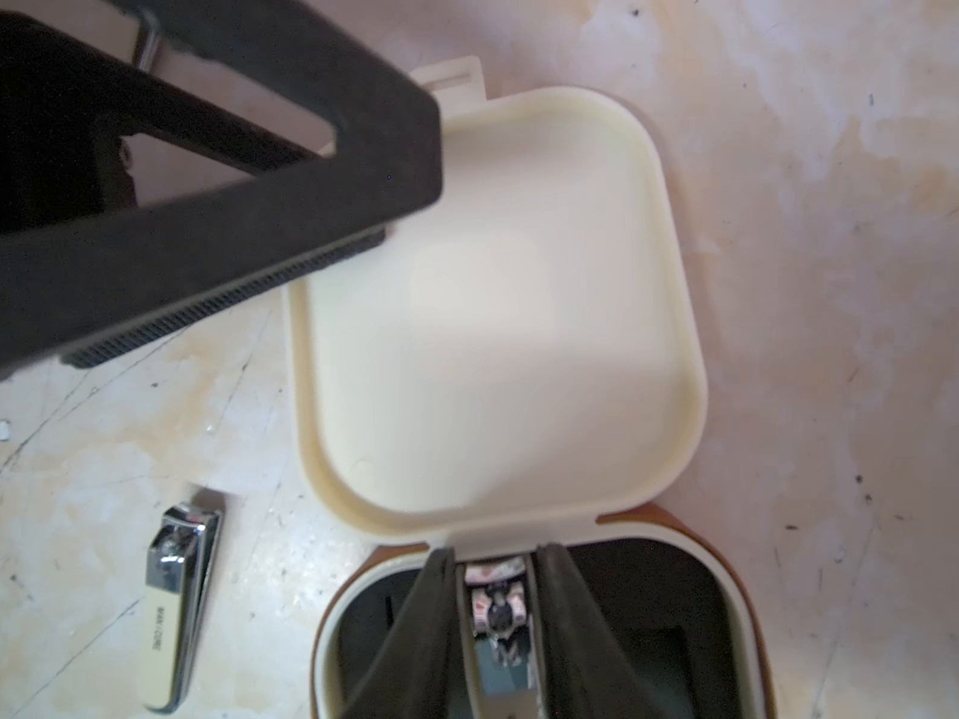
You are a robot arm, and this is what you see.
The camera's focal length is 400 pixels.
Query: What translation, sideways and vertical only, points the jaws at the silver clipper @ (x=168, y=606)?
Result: 92 millimetres left, then 22 millimetres down.
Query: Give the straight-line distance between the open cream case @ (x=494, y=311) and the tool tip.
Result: 67 millimetres.
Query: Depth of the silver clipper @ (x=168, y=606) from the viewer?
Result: 113 millimetres.
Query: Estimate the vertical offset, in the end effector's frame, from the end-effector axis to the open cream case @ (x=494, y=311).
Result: 45 millimetres up.
